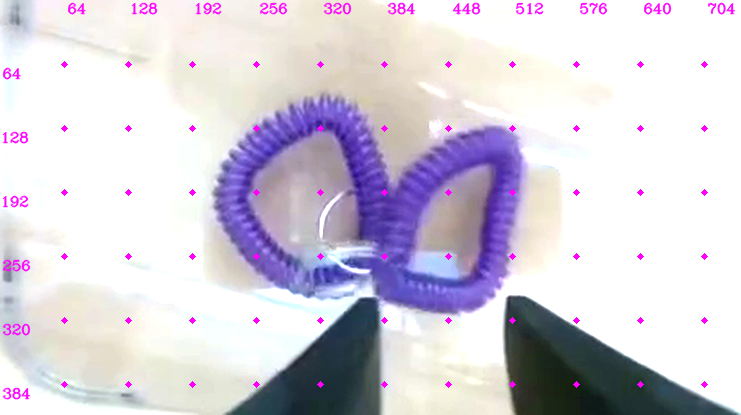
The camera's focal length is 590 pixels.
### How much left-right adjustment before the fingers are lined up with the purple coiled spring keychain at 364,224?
0.8 inches to the left

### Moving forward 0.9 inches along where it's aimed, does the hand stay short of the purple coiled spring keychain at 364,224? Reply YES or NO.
YES

